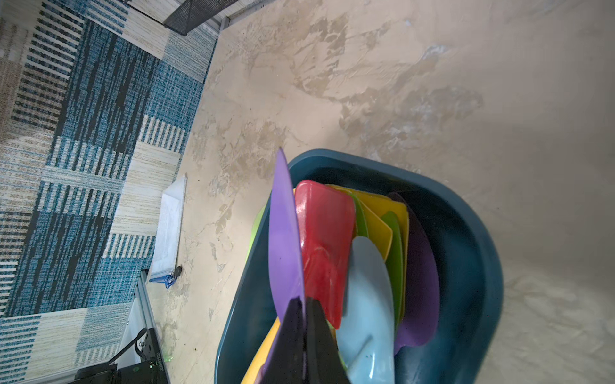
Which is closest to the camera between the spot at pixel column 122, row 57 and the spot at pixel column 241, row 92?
the spot at pixel column 241, row 92
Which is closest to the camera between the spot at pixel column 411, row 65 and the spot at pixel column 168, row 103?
the spot at pixel column 411, row 65
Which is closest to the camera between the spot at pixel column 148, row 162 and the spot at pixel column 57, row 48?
the spot at pixel column 57, row 48
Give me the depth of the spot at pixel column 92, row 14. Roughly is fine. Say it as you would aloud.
four hundred eighty-five millimetres
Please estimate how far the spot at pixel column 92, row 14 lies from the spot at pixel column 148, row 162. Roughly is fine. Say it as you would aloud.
three hundred twenty-six millimetres
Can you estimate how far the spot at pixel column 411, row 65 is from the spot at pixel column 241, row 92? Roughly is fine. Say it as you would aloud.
three hundred thirty-one millimetres
